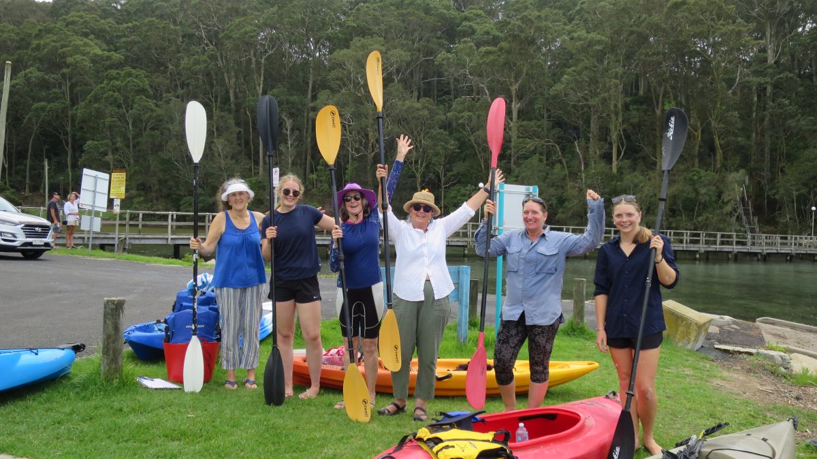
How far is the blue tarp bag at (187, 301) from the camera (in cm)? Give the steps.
Endpoints: (173, 302), (215, 295)
Actual size ≈ 37.3 cm
Apparent size = sqrt((215 - 173)^2 + (302 - 295)^2) = 43 px
Focal length ≈ 580 px
Depth = focal length * actual size / apparent size = 580 * 37.3 / 43 = 503.1 cm
